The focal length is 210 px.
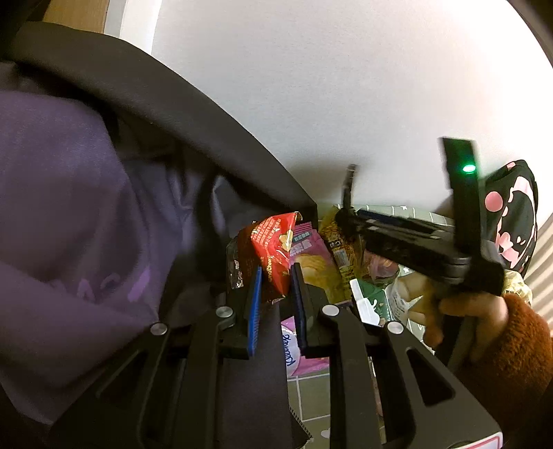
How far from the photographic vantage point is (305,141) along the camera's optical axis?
220 mm

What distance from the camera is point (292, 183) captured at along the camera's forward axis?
0.222 m

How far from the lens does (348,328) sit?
0.065m

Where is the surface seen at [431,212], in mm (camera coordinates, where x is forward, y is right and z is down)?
(312, 289, -15)

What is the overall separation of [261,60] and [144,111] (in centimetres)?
11.9

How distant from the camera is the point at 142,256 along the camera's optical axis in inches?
4.00

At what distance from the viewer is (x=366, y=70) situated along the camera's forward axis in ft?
0.506

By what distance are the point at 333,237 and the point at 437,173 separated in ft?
0.709

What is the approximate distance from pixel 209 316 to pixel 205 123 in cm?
11.7

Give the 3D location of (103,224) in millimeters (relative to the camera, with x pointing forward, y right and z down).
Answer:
(81, -86, 2)

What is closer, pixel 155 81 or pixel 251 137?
pixel 155 81

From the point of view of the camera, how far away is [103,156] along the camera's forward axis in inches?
3.45

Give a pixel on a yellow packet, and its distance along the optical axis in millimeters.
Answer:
(339, 242), 225 millimeters

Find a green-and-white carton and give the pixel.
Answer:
[370, 301]

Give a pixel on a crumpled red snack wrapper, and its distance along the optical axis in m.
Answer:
[273,249], 0.124 m

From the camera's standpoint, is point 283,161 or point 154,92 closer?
point 154,92

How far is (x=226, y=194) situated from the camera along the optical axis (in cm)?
17.8

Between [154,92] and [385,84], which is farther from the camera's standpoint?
[385,84]

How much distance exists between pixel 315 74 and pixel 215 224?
0.167 m

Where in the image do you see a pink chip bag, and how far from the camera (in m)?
(311, 259), 0.214 m

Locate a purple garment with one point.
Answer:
[69, 207]

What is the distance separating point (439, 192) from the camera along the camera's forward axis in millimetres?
291
